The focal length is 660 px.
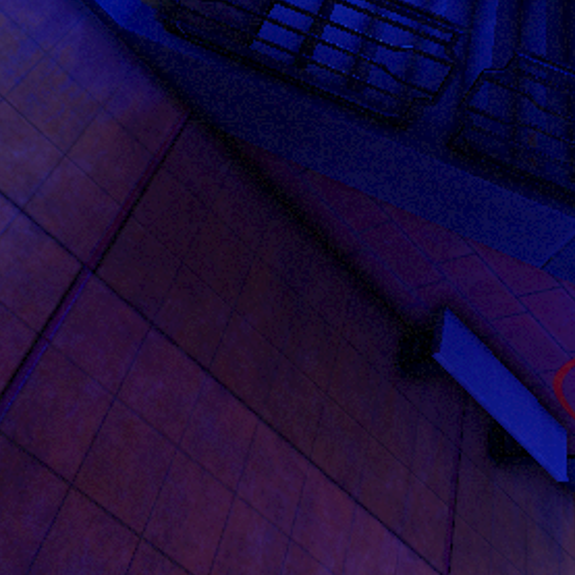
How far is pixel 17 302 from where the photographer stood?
4.93 meters

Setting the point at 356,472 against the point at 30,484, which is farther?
the point at 356,472

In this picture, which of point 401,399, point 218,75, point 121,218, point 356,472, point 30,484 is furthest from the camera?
point 401,399

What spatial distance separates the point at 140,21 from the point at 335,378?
4211 mm

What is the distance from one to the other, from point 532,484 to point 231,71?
21.9 ft

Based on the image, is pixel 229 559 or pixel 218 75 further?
pixel 218 75

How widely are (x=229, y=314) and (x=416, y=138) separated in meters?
2.49

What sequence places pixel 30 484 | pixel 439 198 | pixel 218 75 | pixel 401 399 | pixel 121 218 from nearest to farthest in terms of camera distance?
pixel 30 484, pixel 121 218, pixel 218 75, pixel 439 198, pixel 401 399

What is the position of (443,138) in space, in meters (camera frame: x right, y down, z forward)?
(1.52, -1.52, 6.66)

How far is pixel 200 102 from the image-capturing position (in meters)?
6.65

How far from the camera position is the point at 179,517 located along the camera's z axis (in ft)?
18.5

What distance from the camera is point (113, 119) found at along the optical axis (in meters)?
5.96

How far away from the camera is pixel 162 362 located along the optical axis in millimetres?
5816

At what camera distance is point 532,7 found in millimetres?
9927

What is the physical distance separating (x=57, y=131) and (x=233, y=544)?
12.2 ft

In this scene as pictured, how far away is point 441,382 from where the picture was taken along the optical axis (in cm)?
883

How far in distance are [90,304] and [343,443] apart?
3114mm

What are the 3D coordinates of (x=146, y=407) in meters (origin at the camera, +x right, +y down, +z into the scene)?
(-1.17, 0.92, 5.60)

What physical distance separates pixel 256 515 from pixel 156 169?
3.14 m

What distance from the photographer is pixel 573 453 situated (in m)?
9.75

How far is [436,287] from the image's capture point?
26.1 ft

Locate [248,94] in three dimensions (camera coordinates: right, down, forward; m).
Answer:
(-0.40, -1.94, 6.40)

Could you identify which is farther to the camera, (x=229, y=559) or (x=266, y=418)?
(x=266, y=418)
